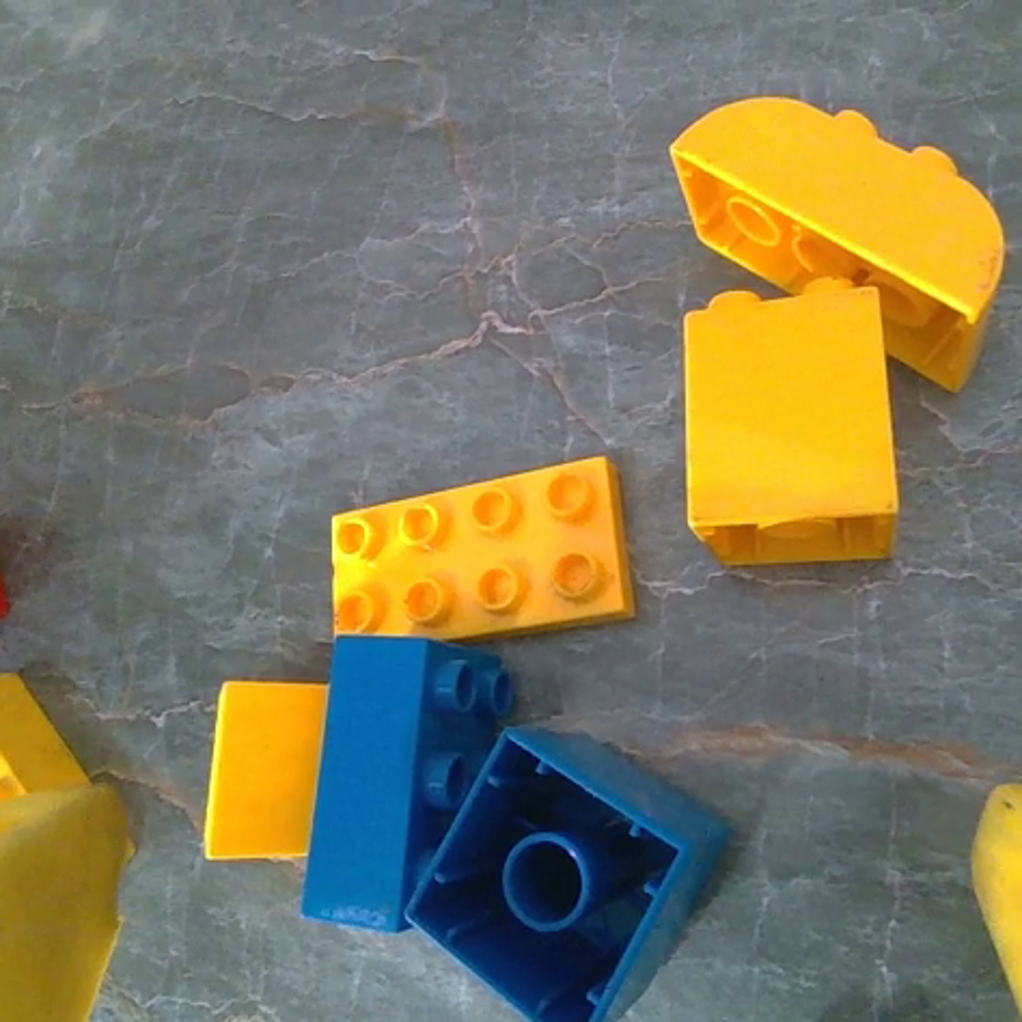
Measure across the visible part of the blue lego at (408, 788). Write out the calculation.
Real span ≈ 4.6 cm
Edge pixels: (391, 929), (427, 640)
Span in the image = √((427 − 391)² + (929 − 640)²) = 291 px
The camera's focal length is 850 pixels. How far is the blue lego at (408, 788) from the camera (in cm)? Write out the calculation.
Depth = focal length × real span / span in the image = 850 × 4.6 / 291 = 13.4 cm
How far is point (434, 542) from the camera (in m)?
0.173
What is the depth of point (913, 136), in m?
0.173
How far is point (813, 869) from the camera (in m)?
0.143
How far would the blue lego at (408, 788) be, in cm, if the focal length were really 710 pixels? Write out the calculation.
Depth = focal length × real span / span in the image = 710 × 4.6 / 291 = 11.2 cm
